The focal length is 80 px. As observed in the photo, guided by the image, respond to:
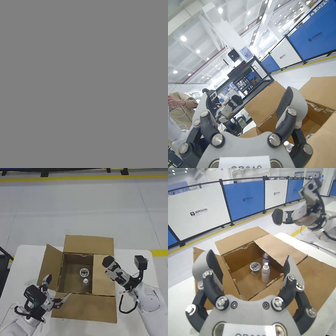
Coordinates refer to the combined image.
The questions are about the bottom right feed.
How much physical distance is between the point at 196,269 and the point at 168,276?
1.818 m

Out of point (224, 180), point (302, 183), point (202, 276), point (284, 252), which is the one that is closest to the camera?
point (202, 276)

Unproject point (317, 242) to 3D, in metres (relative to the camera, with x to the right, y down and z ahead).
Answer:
(1.258, -0.179, 1.442)

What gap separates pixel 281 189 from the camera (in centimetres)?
286.3

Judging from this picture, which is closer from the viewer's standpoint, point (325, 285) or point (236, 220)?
point (325, 285)

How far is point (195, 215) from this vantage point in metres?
1.734

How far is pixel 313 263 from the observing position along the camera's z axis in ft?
0.917

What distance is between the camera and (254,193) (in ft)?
7.743

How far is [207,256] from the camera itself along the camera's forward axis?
9.0cm

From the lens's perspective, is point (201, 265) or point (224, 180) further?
point (224, 180)

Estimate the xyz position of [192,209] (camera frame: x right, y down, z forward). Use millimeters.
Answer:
(-1377, -995, 1630)

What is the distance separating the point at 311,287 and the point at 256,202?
9.683 ft

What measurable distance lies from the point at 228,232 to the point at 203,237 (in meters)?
0.708

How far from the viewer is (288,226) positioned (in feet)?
6.762

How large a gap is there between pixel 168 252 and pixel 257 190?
119.96 inches

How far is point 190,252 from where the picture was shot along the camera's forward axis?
62.29 inches

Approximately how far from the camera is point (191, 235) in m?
1.870
